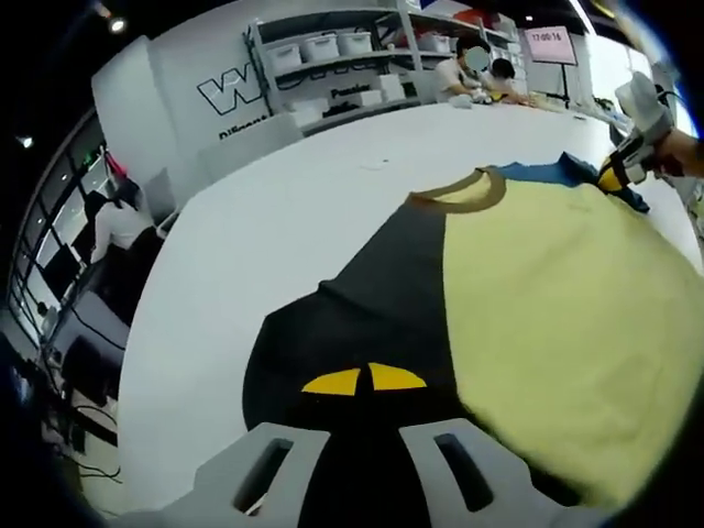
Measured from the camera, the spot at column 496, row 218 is 18.8 centimeters away.
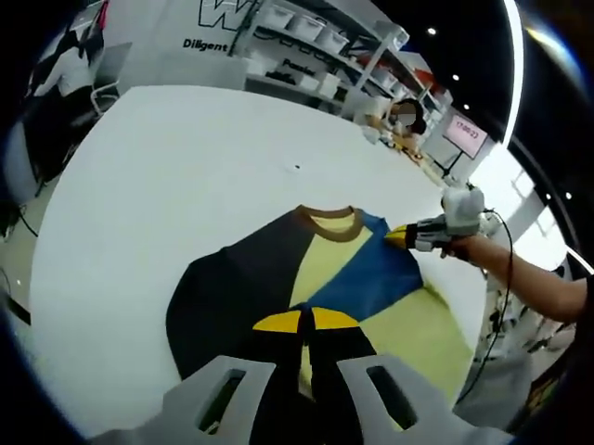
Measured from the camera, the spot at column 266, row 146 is 40.8 centimeters away.
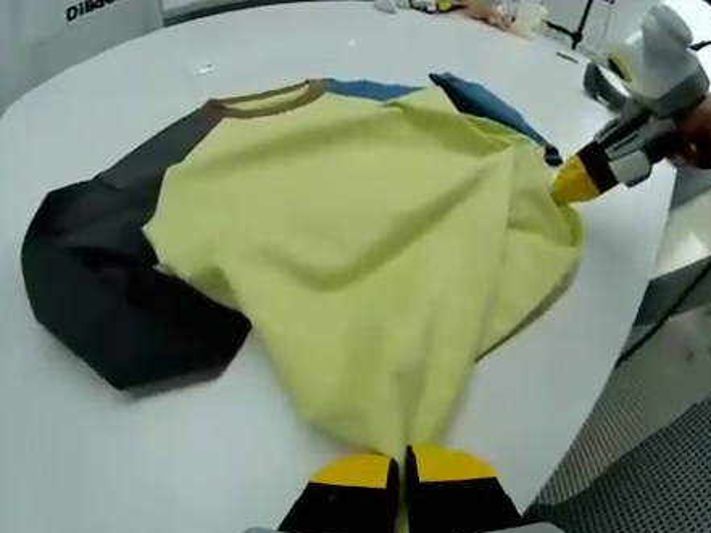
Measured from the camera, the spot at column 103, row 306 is 15.9 centimeters away.
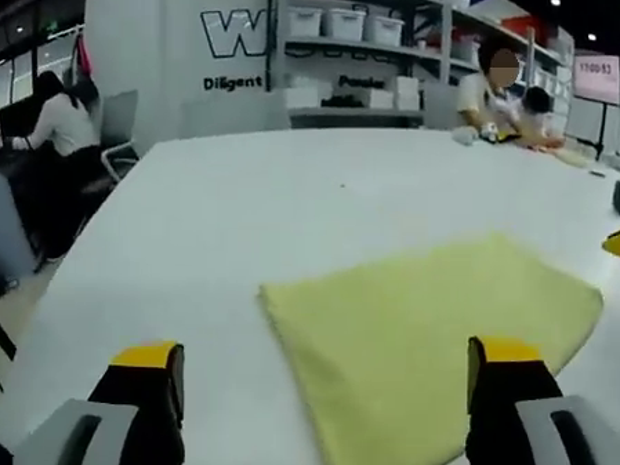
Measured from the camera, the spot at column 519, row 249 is 35.4 centimeters away.
